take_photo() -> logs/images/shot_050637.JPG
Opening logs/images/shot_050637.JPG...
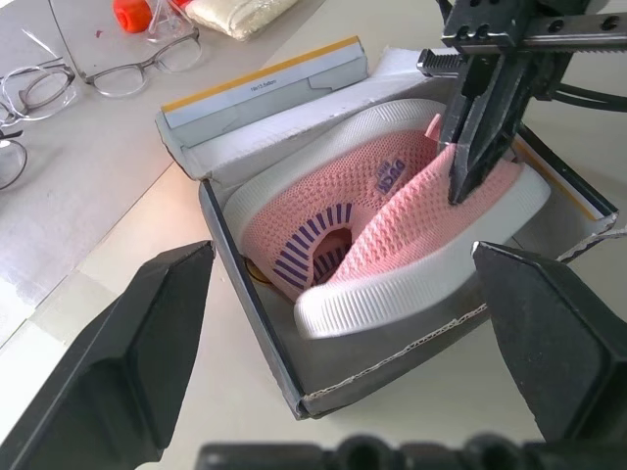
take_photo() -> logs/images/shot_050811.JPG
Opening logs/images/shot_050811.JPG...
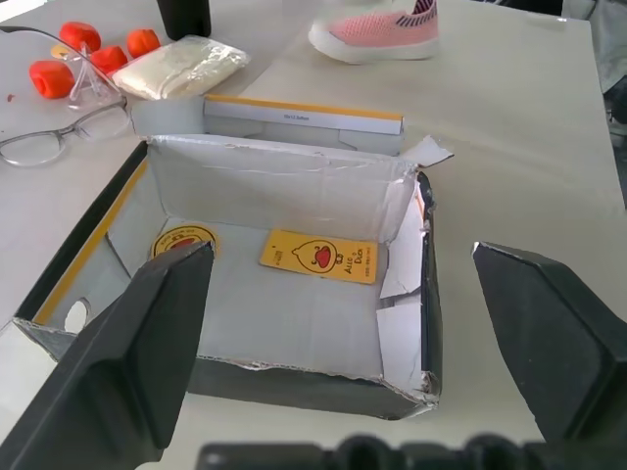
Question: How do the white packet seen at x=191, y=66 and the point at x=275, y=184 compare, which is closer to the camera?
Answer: The point at x=275, y=184.

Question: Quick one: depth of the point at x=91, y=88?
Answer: I'd say 36.3 cm.

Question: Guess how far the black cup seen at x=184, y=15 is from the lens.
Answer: The black cup seen at x=184, y=15 sits about 42.9 cm away.

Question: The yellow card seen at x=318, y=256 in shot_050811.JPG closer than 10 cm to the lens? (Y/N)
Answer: N

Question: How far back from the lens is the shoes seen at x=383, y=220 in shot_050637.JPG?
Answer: The camera is 18.0 cm from the shoes seen at x=383, y=220 in shot_050637.JPG.

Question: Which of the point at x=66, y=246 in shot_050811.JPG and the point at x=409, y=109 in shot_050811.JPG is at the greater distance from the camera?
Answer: Probably the point at x=409, y=109 in shot_050811.JPG.

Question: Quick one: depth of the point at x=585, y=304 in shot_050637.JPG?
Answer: Close to 6.7 cm.

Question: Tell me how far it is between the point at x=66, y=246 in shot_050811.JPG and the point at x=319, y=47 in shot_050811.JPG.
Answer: Around 35.1 cm, point to point.

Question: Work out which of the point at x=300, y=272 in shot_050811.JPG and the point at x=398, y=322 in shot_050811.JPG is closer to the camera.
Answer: the point at x=398, y=322 in shot_050811.JPG

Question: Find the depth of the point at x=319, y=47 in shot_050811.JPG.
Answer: That's 42.7 cm.

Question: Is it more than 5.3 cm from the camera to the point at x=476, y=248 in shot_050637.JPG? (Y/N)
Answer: Y

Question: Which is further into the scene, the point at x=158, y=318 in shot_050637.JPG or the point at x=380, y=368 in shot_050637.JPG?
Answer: The point at x=380, y=368 in shot_050637.JPG, I'd say.

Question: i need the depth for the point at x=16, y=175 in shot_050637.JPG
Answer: It's 28.8 cm away.

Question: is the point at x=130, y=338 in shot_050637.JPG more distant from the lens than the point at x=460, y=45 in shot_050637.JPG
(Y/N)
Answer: N

